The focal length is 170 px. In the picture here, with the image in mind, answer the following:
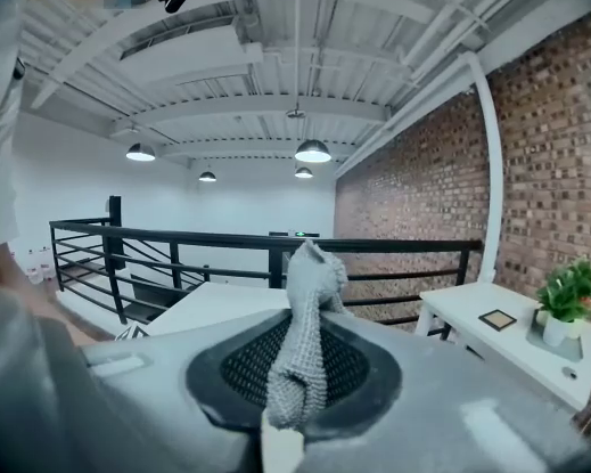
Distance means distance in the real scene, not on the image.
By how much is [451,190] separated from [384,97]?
193.8cm

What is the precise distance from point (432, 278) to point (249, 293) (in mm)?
1906

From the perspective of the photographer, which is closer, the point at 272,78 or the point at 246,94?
the point at 272,78

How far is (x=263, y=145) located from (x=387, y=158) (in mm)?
3225

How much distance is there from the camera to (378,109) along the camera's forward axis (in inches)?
91.21

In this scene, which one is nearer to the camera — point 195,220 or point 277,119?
point 277,119

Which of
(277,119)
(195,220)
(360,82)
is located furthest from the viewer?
(195,220)

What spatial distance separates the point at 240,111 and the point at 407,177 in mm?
2751

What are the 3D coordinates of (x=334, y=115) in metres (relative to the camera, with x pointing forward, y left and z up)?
(2.374, -0.620, 1.947)

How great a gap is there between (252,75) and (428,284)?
354.5 centimetres

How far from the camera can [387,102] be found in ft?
7.141

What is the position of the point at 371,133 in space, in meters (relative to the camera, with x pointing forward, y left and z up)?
(3.243, -1.687, 2.257)

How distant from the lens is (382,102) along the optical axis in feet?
7.250

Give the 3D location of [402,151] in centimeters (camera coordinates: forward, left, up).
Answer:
(212.3, -158.8, 125.3)

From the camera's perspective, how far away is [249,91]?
2211 millimetres

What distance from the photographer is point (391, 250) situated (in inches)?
39.14

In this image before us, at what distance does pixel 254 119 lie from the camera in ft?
10.302

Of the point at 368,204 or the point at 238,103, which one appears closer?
the point at 238,103

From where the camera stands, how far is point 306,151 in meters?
2.119

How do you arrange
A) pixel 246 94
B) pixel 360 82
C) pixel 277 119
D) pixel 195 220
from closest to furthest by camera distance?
pixel 360 82 < pixel 246 94 < pixel 277 119 < pixel 195 220

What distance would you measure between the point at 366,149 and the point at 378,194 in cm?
116.6

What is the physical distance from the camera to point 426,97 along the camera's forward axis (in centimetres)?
136.7

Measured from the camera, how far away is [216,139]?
4207 mm
